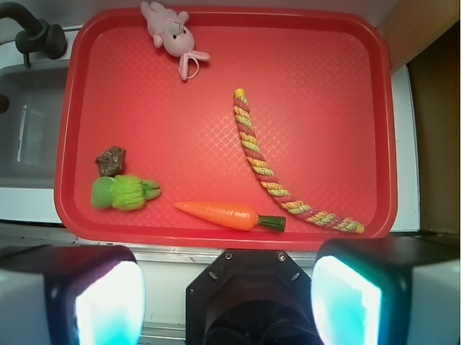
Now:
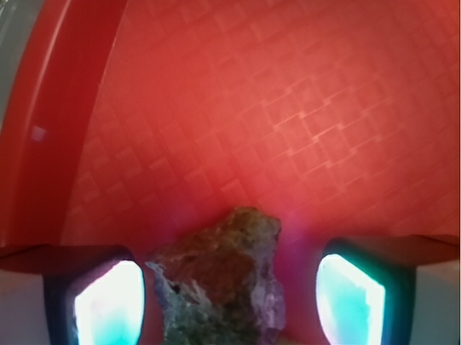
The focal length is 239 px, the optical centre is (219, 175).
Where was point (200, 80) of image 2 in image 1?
[101, 125]
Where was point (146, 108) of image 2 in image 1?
[90, 135]
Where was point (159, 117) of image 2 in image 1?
[94, 136]
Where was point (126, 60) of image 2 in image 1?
[83, 125]
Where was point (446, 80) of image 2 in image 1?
[159, 107]
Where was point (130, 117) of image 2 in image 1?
[87, 138]
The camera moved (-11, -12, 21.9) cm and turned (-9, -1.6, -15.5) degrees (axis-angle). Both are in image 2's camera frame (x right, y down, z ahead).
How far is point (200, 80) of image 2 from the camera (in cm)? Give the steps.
Match in image 1: (101, 125)
Lens distortion: small
Corrected for the turn = (101, 125) rotated by (9, 1.6, 15.5) degrees = (126, 55)
Parallax in x = 126 - 200 = -74 px
Pixels from centre = 126 - 219 = -93 px
Depth = (focal length × move right - pixels from centre × move ahead) / parallax = (239 × (-11) - (-93) × 21.9) / (-74) = (-2629 - (-2036.7)) / (-74) = -592.3 / (-74) = 8.0 cm
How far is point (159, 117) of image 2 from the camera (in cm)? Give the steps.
Match in image 1: (94, 136)
Lens distortion: small
Corrected for the turn = (94, 136) rotated by (9, 1.6, 15.5) degrees = (117, 64)
Parallax in y = 64 - 117 = -53 px
Pixels from centre = 64 - 175 = -111 px
Depth = (focal length × move down - pixels from centre × move ahead) / parallax = (239 × (-12) - (-111) × 21.9) / (-53) = (-2868 - (-2430.9)) / (-53) = -437.1 / (-53) = 8.2 cm
